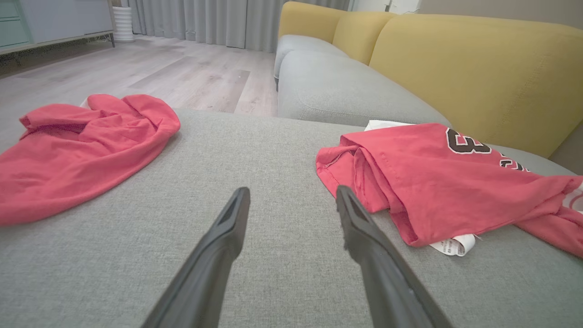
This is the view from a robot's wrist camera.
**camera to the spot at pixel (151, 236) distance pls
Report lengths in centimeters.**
The spot at pixel (151, 236) sits about 19.2cm away.

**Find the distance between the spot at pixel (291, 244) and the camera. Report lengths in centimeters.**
Around 20.5cm.

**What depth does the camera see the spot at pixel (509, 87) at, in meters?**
It's 0.628m away.

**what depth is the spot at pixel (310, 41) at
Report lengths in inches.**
Approximately 84.0in.

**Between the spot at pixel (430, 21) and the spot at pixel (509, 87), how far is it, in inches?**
Just about 24.0in.

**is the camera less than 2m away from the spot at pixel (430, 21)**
Yep.

